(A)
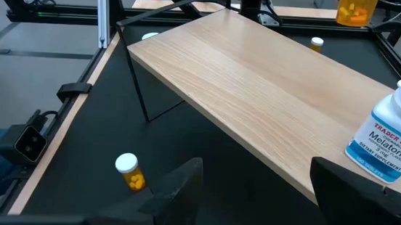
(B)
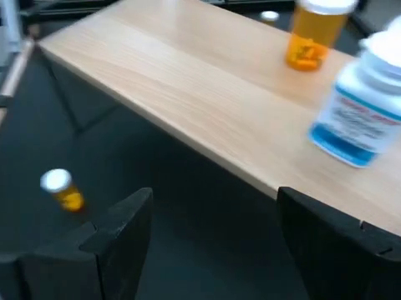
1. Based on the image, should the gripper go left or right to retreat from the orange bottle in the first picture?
Left.
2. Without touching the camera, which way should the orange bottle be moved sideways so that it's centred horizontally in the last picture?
Right.
